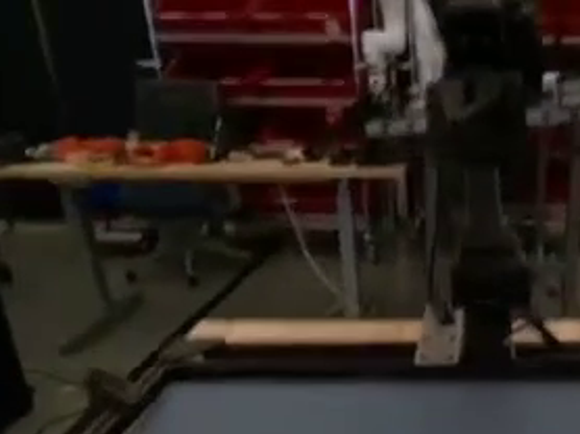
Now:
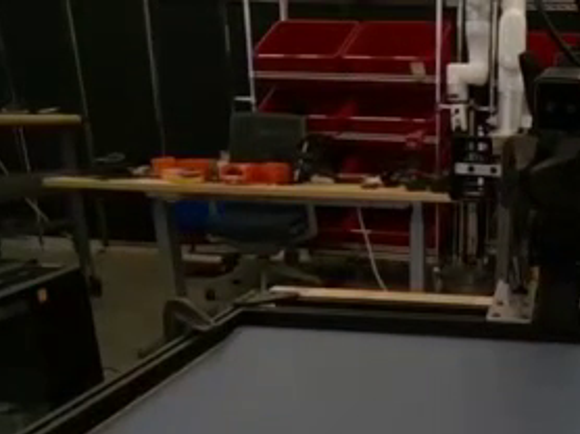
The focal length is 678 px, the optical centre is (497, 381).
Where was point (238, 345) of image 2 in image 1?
[171, 406]
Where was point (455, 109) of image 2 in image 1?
[374, 79]
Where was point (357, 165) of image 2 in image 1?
[275, 130]
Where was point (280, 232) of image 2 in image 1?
[201, 209]
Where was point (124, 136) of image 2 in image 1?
[16, 105]
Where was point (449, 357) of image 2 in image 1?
[381, 410]
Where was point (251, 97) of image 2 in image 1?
[155, 60]
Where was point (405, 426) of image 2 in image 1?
out of view
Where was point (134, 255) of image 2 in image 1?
[44, 234]
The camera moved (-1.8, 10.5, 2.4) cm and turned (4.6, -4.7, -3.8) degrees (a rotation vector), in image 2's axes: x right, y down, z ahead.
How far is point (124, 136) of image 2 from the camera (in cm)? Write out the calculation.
Same point in image 1: (16, 105)
Lens distortion: too large to triangulate
Depth ≈ 431.0 cm
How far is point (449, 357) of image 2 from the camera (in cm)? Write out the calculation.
Same point in image 1: (381, 410)
Lens distortion: small
Corrected for the turn = (381, 410) rotated by (-4.6, 4.7, 3.8) degrees = (434, 458)
Parallax in y = 458 - 357 = 101 px
Pixels from centre = 458 - 381 = 77 px
Depth = (focal length · move down - pixels from centre · move ahead) / parallax = (678 · 10.5 - 77 · 2.4) / 101 = (7119 - 184.8) / 101 = 6934.2 / 101 = 68.7 cm
